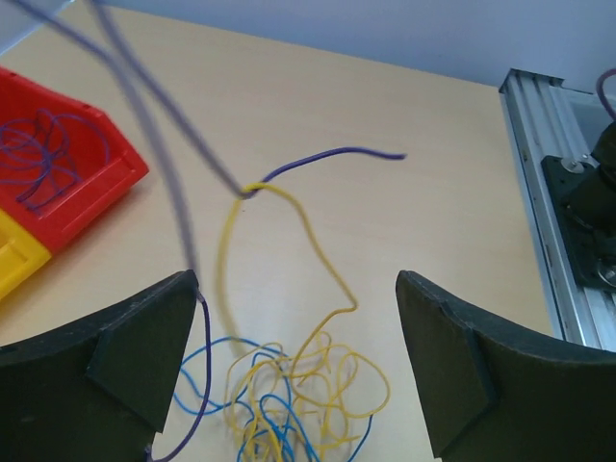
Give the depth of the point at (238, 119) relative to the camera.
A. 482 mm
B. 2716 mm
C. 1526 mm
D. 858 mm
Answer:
A.
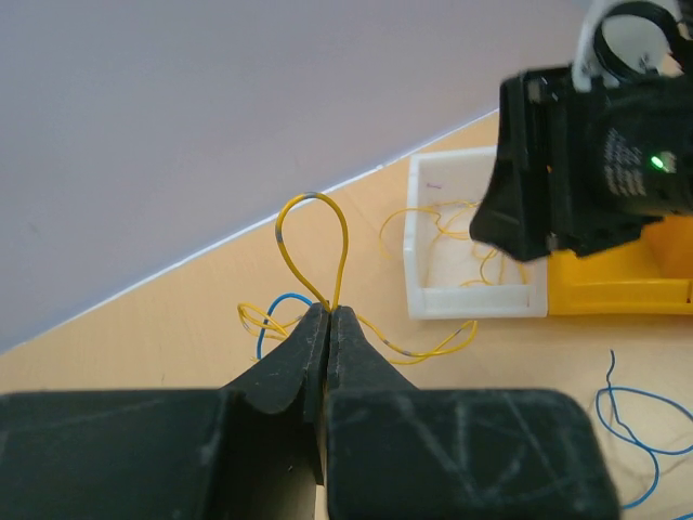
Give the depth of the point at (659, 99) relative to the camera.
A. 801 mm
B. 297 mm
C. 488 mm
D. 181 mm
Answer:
D.
